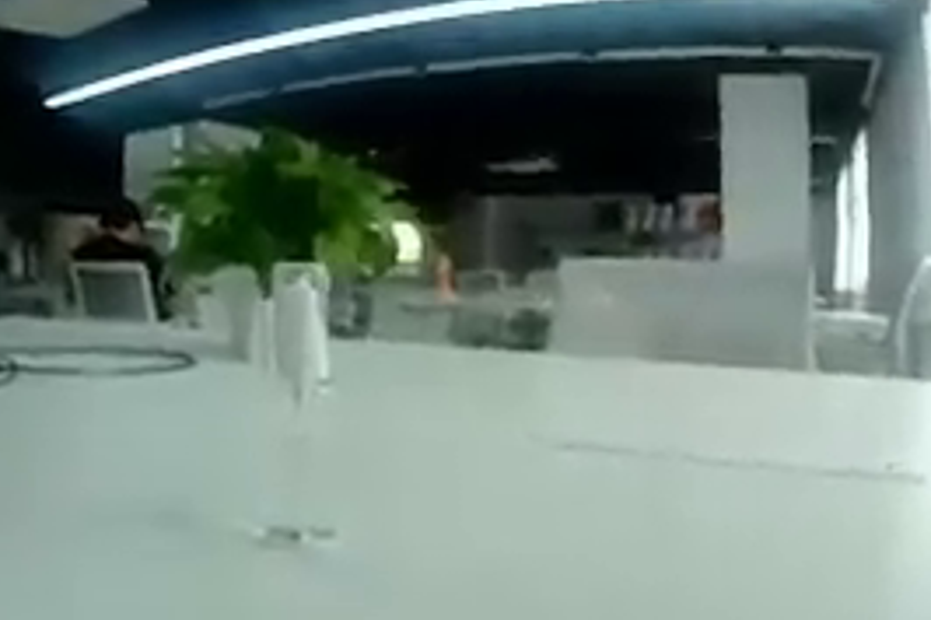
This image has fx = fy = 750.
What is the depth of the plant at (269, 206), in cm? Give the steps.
Actual size ~ 30.2 cm
Edges: (174, 212), (397, 198)
Apparent size = sqrt((397 - 174)**2 + (212 - 198)**2) = 223 px
Depth = focal length * actual size / apparent size = 750 * 30.2 / 223 = 101.6 cm
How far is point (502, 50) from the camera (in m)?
4.548
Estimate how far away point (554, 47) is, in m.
4.457
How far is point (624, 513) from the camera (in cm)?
37.1
